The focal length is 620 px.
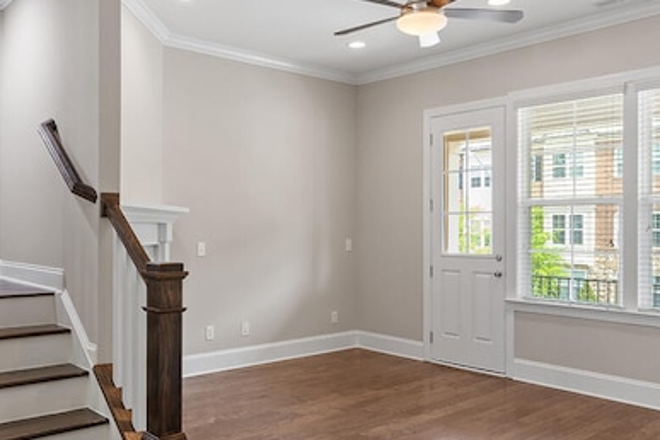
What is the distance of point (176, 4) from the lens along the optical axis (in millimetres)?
4549

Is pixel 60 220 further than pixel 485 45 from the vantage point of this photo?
No

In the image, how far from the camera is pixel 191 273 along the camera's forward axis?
5.32 metres

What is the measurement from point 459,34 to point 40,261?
380cm

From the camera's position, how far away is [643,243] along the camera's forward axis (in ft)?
15.6

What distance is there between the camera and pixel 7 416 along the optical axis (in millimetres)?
2759

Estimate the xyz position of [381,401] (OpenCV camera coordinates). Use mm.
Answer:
(378, 1367, 4637)

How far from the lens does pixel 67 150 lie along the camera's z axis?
3382 millimetres

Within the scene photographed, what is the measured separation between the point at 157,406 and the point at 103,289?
0.80m

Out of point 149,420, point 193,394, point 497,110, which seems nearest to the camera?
point 149,420

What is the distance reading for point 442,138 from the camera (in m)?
6.03

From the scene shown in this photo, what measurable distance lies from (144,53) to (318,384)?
2.98m

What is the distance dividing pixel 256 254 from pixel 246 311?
54cm

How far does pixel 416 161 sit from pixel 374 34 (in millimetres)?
1408

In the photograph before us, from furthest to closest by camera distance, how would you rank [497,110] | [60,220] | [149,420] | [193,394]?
[497,110], [193,394], [60,220], [149,420]

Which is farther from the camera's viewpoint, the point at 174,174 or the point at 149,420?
the point at 174,174

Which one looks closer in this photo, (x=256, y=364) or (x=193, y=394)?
(x=193, y=394)

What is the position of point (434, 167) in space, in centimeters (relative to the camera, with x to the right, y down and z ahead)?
(99, -50, 608)

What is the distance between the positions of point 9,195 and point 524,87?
4.20 meters

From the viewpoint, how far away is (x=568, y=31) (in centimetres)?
517

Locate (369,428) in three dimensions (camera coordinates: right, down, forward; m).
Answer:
(0.25, 1.36, 4.00)

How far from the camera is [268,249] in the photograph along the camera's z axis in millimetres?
5946

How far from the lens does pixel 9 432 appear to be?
8.59 ft
